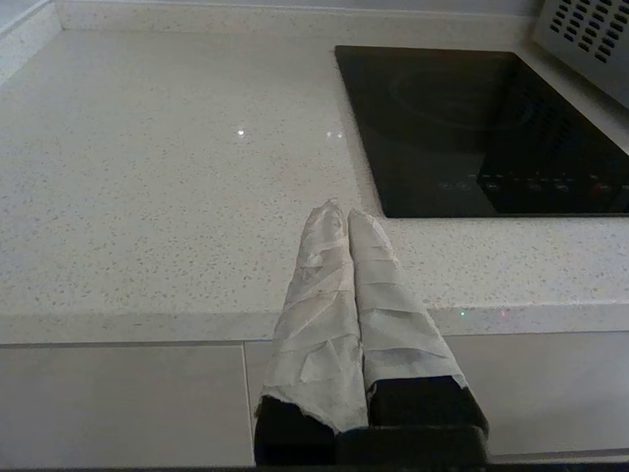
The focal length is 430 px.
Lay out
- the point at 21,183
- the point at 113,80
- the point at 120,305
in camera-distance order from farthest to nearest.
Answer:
the point at 113,80
the point at 21,183
the point at 120,305

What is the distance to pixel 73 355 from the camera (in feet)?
1.036

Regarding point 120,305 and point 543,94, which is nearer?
point 120,305

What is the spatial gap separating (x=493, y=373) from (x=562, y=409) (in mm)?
116

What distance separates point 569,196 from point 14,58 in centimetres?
73.7

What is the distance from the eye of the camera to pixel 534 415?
1.428ft

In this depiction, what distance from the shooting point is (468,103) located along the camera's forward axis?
0.584m

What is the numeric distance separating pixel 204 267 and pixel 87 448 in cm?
22.5

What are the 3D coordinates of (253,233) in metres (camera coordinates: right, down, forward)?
(-0.053, -0.002, 0.369)

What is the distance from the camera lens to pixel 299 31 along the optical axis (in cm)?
77.4

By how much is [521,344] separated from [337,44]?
0.588 metres

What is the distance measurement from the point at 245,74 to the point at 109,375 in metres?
0.459

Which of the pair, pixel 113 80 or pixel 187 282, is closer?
pixel 187 282

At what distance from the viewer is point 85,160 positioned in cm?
43.8

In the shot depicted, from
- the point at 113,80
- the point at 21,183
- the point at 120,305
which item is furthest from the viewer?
the point at 113,80

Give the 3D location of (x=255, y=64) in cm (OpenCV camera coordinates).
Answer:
(-9.1, -26.4, 65.8)

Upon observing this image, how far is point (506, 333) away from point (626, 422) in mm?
240

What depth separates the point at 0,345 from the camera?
0.303 m

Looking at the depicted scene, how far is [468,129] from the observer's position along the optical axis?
53.0 cm

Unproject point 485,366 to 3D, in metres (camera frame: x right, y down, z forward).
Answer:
(0.150, 0.114, 0.375)

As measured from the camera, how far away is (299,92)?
588 millimetres

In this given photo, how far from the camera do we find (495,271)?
14.00 inches

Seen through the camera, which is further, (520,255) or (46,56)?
(46,56)
